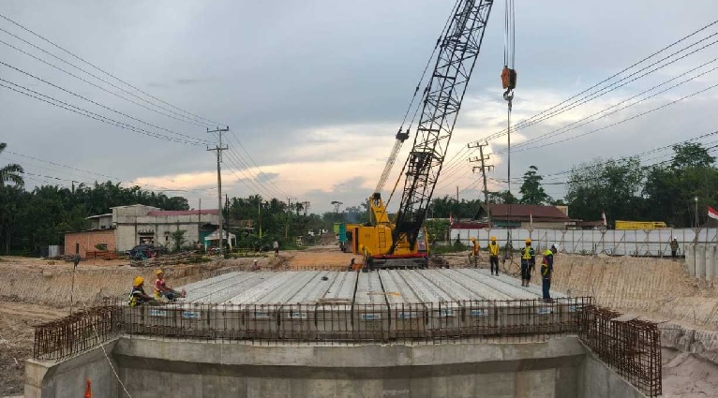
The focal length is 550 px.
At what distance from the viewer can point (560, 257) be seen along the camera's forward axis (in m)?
34.3

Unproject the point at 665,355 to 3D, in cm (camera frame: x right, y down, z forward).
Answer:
(1067, 546, 1929)

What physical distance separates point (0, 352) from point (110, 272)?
15373 mm

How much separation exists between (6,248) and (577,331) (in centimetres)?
5836

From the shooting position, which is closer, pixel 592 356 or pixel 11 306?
pixel 592 356

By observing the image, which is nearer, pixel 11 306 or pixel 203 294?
pixel 203 294

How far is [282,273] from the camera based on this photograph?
25.3m

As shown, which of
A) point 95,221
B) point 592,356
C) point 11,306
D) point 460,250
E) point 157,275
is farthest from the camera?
point 95,221

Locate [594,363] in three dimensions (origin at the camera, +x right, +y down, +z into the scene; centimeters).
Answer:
(568, 397, 1332)

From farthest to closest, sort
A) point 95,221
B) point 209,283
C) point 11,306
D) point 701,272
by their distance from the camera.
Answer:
1. point 95,221
2. point 11,306
3. point 701,272
4. point 209,283

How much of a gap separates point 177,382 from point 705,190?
64780 mm

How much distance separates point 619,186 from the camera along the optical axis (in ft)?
249

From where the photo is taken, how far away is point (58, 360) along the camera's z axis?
480 inches

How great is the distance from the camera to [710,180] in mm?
62717

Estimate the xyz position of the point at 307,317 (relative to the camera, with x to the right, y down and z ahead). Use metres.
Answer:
(-1.26, 2.93, 13.60)

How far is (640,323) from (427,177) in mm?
21427

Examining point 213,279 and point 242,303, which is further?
point 213,279

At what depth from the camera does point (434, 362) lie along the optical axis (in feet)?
43.0

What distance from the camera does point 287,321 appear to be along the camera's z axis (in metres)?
13.7

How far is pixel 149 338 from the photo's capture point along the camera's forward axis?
14.1 metres

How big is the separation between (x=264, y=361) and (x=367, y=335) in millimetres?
2536

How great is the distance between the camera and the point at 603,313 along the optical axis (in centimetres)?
1370

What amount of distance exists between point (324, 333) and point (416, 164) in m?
20.9
